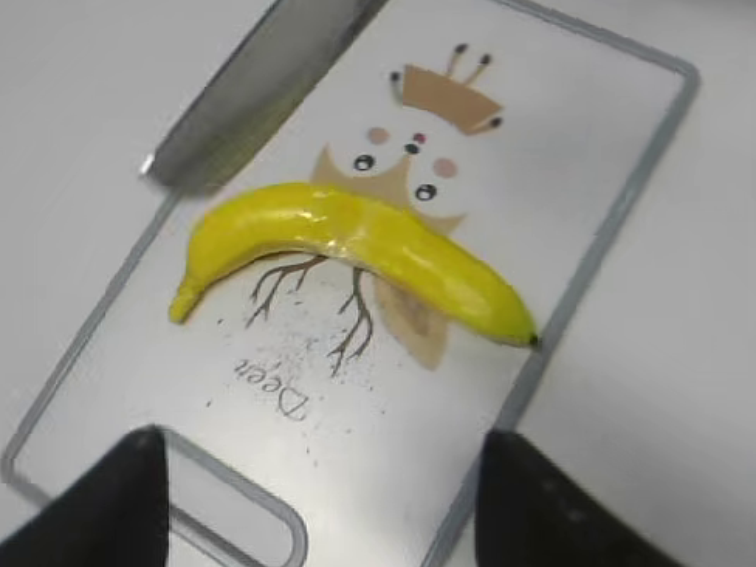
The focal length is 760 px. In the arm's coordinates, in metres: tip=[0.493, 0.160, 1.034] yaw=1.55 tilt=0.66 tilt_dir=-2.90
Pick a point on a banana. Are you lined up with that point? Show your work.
Banana: at (350, 248)
Spot straight below the gripper: (418, 498)
Error right in the picture ≈ -0.027 m
Error up in the picture ≈ 0.117 m
Picture right, in the arm's axes = (cos(yaw), sin(yaw)) = (cos(1.55), sin(1.55)) = (0.021, 1.000)
Picture up, in the arm's axes = (-sin(yaw), cos(yaw)) = (-1.000, 0.021)
Move = error right × picture right + error up × picture up = -0.027 × (0.021, 1.000) + 0.117 × (-1.000, 0.021) = (-0.118, -0.025) m
Goal = tip + move = (0.493, 0.160) + (-0.118, -0.025) = (0.375, 0.135) m
Distance to move = √((-0.118)² + (-0.025)²) = 0.121 m
Lined up (within 0.02 m)? 0.121 ≥ 0.02, so no
